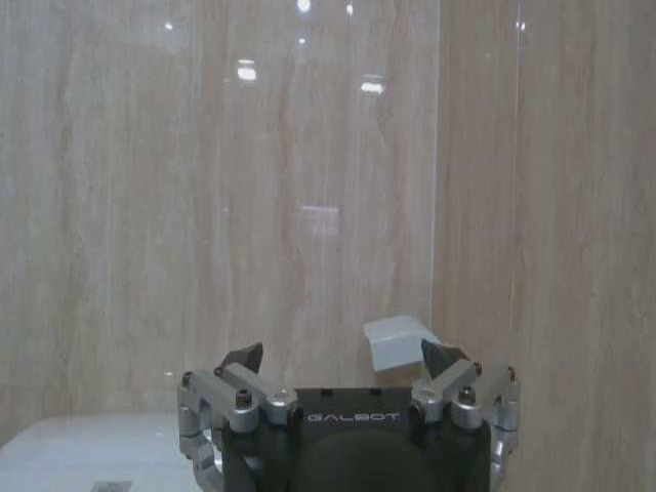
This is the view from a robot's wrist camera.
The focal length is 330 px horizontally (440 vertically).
the spot at pixel 598,296 depth from viewpoint: 11 inches
the spot at pixel 162,78 camera range: 24 inches
the spot at pixel 226,394-to-spot at pixel 392,350 depth gap: 14 inches
the spot at pixel 457,374 z-depth: 5 inches
measured depth of the spot at pixel 291,135: 24 inches
